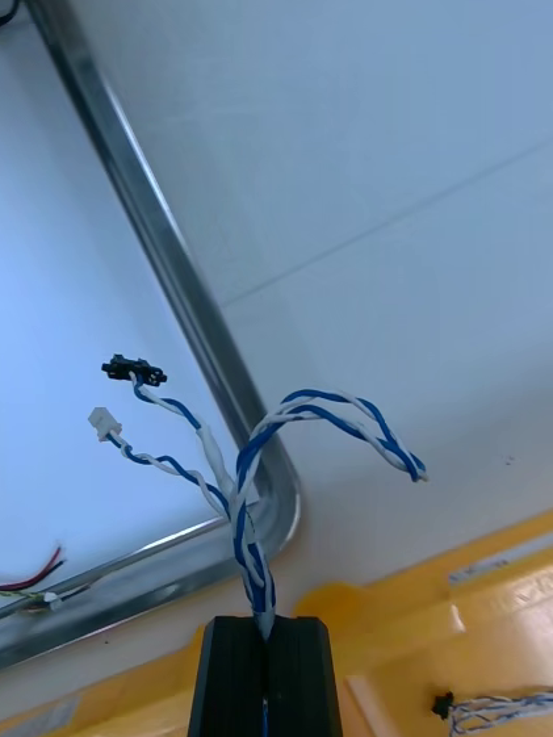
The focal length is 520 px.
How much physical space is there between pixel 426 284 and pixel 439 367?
43 millimetres

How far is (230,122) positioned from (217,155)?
17 mm

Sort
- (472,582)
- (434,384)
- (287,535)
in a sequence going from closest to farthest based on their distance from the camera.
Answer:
(472,582)
(287,535)
(434,384)

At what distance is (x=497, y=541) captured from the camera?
26.1 cm

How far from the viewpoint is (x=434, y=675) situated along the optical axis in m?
0.285

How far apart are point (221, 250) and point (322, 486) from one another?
136mm

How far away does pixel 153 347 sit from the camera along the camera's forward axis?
273mm

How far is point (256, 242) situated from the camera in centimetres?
26.7

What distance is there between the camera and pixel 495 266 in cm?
26.2

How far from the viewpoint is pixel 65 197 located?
0.874 feet

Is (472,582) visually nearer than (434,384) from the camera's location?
Yes

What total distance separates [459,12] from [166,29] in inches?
5.59

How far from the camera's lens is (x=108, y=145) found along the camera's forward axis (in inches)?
10.32

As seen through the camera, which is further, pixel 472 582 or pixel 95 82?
pixel 95 82

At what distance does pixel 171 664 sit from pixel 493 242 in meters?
0.276

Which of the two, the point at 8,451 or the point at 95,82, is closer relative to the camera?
the point at 95,82

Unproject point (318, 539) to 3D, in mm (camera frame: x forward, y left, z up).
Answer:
(283, -23, -94)

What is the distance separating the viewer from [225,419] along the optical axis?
0.274m

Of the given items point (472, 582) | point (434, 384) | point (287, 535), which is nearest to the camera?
point (472, 582)

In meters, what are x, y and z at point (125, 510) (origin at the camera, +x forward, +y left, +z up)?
(0.284, 0.084, -0.079)

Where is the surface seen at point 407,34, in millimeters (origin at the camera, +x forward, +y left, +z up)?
(252, -63, 161)

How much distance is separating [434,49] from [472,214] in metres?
0.081

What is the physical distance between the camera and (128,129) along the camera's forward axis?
262mm
